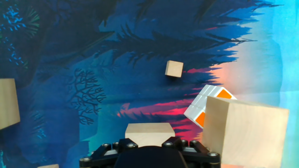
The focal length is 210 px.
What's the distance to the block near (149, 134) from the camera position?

about 0.243 m

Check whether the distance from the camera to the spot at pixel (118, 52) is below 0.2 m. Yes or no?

no

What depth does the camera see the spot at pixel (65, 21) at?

about 0.291 m

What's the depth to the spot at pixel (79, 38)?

about 0.294 m

